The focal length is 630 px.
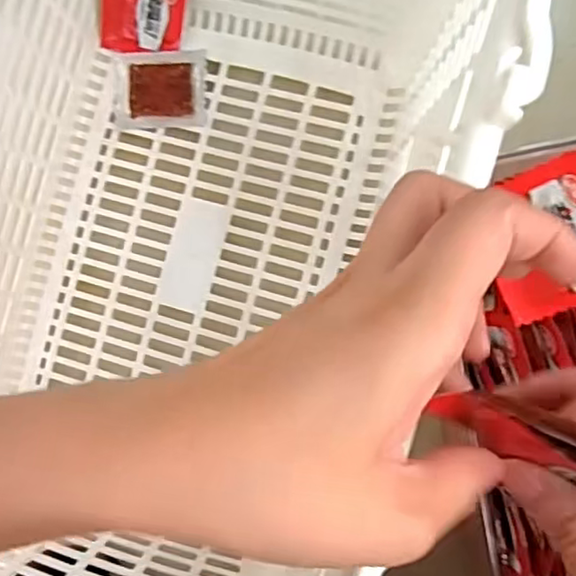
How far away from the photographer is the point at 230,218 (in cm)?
47.3

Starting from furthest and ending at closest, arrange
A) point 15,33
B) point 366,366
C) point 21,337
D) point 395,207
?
point 21,337, point 15,33, point 395,207, point 366,366

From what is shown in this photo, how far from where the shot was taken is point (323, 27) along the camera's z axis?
1.540 ft

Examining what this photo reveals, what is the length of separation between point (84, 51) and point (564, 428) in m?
0.424

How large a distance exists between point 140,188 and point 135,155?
0.026m

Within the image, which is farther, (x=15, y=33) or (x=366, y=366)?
(x=15, y=33)

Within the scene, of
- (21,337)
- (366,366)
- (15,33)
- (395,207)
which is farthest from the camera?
(21,337)

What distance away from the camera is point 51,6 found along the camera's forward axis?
1.378 ft

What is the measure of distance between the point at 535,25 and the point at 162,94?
0.302 meters

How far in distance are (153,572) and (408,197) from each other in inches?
11.09

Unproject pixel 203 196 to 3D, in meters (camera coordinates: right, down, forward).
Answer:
(-0.065, -0.069, 0.475)

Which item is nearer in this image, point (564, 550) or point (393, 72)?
point (564, 550)

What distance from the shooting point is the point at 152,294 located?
47.0cm

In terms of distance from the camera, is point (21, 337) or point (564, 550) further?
point (21, 337)

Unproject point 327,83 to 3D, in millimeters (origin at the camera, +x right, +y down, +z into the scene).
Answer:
(27, -150, 476)

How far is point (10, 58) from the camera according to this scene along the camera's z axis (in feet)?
1.284

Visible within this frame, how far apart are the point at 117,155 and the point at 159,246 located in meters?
0.080

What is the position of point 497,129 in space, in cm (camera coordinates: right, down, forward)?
(7.7, -5.9, 25.0)

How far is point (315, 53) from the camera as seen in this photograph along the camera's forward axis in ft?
1.565

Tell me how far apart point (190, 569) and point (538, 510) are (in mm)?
238

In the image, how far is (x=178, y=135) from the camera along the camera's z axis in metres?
0.477

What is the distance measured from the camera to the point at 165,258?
473mm

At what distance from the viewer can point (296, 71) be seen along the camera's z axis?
47.7cm
